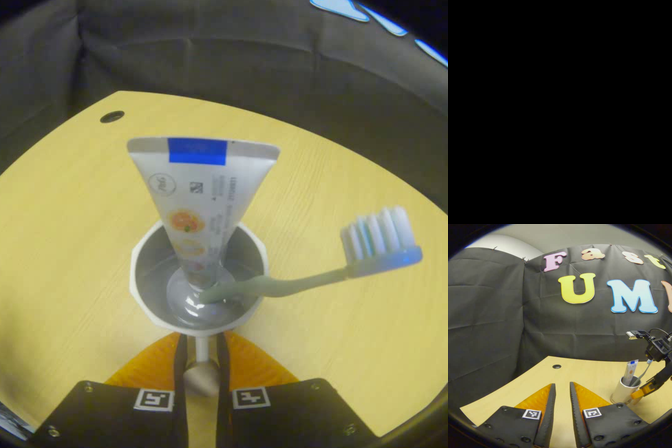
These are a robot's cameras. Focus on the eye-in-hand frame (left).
**Question:** In this photo, does the pale wooden desktop at <34, 258> lie less than 50 centimeters from the point the shot was taken from?
a) Yes
b) No
**Answer:** a

**Question:** Ranking the spot at <128, 282> and the spot at <118, 184> by distance from the camera, which comes out farther?
a) the spot at <128, 282>
b) the spot at <118, 184>
**Answer:** b

**Question:** Let me know the depth of the spot at <149, 341>.
a) 20.1 centimeters
b) 168.3 centimeters
c) 82.9 centimeters
d) 40.8 centimeters
**Answer:** a

